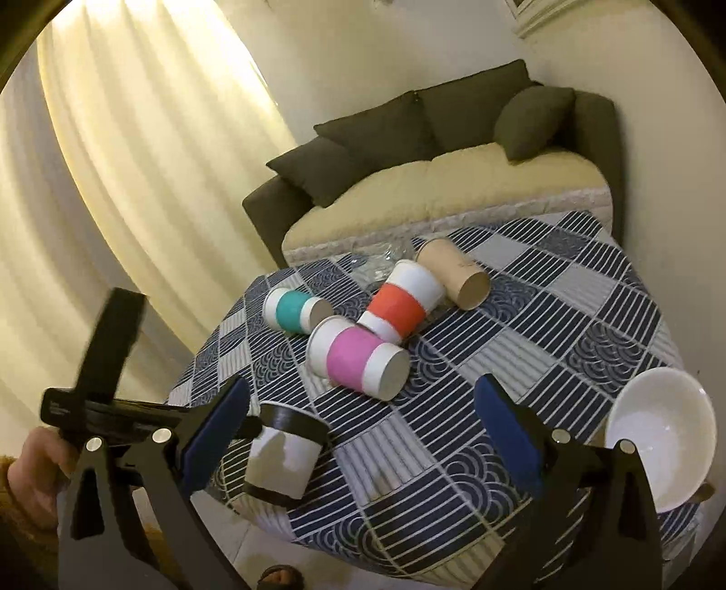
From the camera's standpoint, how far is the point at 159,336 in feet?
2.470

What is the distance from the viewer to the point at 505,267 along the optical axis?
349 millimetres

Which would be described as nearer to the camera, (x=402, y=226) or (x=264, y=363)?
(x=264, y=363)

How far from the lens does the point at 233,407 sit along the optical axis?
0.308 feet

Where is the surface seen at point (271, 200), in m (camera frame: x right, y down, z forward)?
(-0.350, -0.393, 1.009)

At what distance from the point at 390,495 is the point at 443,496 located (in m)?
0.044

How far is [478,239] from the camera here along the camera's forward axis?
0.427 m

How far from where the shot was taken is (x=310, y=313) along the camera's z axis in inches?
14.87

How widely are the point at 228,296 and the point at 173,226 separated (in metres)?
0.390

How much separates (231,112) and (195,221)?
0.688 meters

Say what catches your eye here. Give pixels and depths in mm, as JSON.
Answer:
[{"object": "cream cover", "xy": [431, 182], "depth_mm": 858}]

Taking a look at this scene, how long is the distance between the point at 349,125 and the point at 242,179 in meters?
0.584

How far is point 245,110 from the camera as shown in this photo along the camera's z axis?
3.943 ft

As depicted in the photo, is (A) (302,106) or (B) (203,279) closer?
(B) (203,279)

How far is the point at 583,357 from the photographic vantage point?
20.0 cm

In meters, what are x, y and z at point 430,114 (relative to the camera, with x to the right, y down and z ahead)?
(0.313, -0.828, 1.006)

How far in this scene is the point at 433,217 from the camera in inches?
30.29

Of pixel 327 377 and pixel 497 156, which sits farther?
pixel 497 156
